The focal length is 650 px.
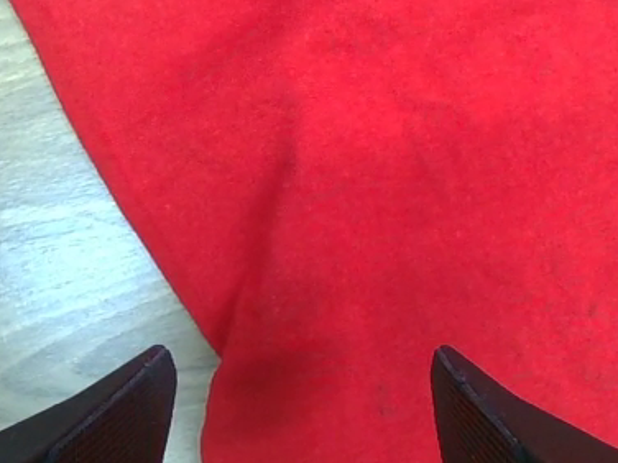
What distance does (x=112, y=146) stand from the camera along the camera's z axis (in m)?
0.20

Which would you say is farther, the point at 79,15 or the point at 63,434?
the point at 79,15

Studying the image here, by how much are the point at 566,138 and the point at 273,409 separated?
0.13m

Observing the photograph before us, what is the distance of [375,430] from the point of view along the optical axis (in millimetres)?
204

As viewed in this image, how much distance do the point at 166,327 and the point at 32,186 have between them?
5.9cm

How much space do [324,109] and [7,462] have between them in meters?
0.15

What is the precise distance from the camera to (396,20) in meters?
0.20

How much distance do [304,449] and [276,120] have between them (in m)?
0.10

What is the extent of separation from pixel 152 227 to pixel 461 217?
97mm

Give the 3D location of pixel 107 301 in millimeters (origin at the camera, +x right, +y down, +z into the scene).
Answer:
(-62, 22, 200)

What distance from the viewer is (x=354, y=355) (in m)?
0.20

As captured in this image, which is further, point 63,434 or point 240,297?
point 240,297

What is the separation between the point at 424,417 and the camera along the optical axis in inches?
8.07

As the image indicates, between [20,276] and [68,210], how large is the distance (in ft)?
0.08

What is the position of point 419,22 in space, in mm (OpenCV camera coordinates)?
(35, -65, 205)

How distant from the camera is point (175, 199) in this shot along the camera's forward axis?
0.20m

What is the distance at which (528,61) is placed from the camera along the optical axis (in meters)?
0.21

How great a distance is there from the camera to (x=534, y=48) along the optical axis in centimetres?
20.7

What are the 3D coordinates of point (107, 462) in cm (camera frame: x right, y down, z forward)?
(-3.3, 3.8, 10.4)

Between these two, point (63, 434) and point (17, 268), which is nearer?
point (63, 434)

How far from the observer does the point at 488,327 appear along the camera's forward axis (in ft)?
0.68
